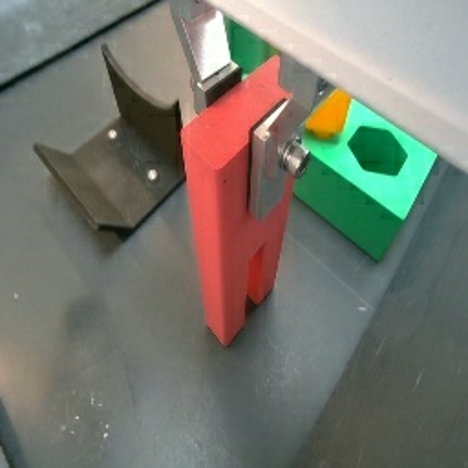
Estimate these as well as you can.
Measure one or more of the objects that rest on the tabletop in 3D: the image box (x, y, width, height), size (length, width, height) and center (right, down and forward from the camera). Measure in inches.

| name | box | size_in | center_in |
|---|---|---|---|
| black curved bracket | [35, 46, 150, 186] | [4.6, 4.1, 2.4] | [-5.0, -2.5, 11.4] |

